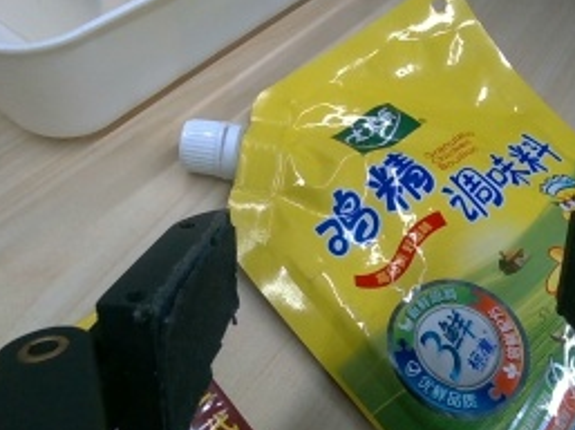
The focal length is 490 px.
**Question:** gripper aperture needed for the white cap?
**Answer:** 0.8 inches

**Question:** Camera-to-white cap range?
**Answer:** 6.8 inches

